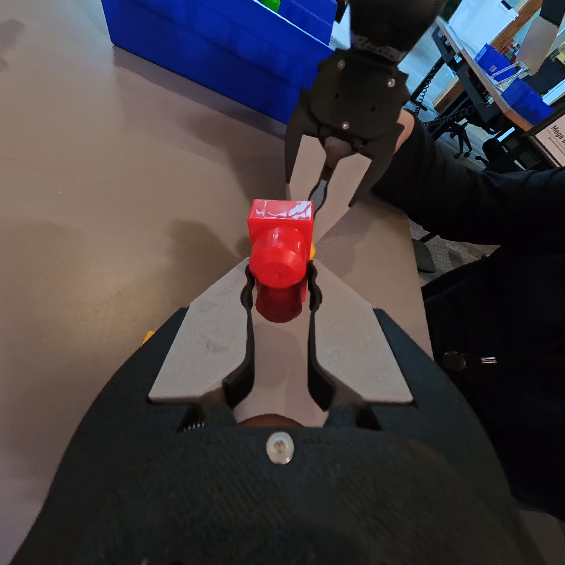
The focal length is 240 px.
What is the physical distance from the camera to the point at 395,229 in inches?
13.78

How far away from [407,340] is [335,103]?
19.3cm

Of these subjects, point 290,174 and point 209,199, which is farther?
point 209,199

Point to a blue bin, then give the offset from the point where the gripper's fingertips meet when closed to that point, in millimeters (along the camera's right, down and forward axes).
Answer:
(219, 51), offset (-73, -258, 127)

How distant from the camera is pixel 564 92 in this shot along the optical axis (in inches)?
119.68

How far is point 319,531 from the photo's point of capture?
40 mm

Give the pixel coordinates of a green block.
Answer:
(270, 5)

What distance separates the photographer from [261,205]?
4.72 inches

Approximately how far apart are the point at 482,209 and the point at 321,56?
0.314 metres

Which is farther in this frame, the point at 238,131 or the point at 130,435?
the point at 238,131

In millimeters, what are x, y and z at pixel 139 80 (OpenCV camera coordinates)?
(-165, -234, 274)

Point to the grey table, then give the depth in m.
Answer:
(91,213), 0.187 m

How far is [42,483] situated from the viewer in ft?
0.392

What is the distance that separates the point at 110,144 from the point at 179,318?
23.0 cm

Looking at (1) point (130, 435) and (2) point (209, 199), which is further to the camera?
(2) point (209, 199)

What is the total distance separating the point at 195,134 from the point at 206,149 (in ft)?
0.075

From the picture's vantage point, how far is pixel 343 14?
1097 millimetres

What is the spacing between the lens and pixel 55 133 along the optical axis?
0.670 ft

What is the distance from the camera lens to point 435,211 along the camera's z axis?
371 millimetres

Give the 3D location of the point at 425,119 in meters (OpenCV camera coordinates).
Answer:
(1.901, -2.168, 3.161)

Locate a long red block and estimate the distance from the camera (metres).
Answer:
[279,245], 0.103 metres
